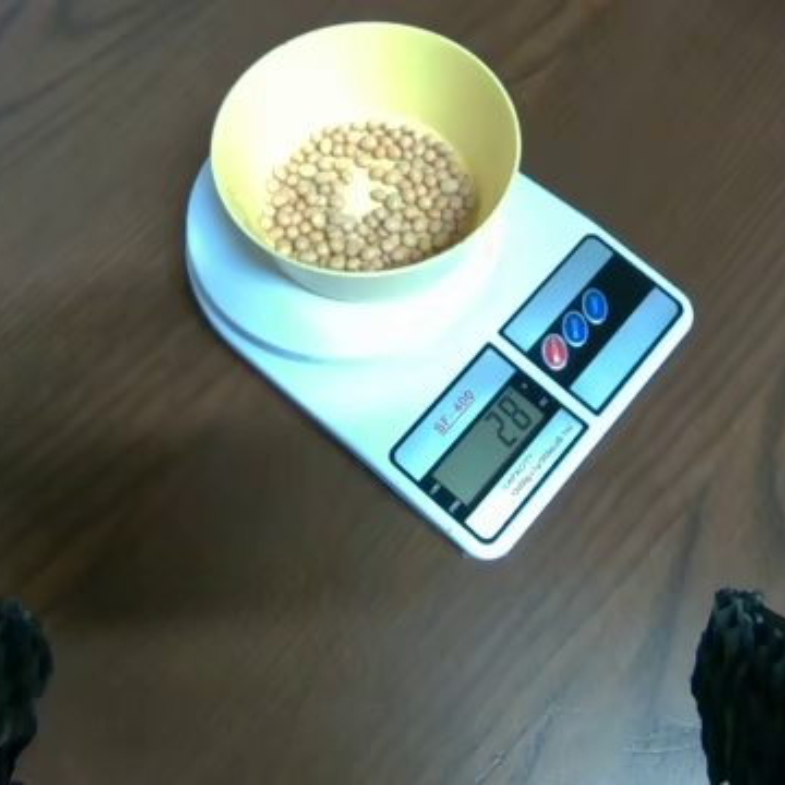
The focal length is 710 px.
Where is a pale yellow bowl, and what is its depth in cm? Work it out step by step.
Pixel: (367, 68)
Endpoints: (227, 98), (495, 215)
Apparent size = √((495 − 227)² + (215 − 98)²) = 292 px
Real size ≈ 11.7 cm
Distance = focal length × real size ÷ apparent size = 710 × 11.7 ÷ 292 = 28.4 cm
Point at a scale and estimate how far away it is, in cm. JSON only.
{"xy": [469, 380], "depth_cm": 30.0}
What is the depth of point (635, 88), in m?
0.38
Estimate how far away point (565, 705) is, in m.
0.27
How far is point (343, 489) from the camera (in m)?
0.31
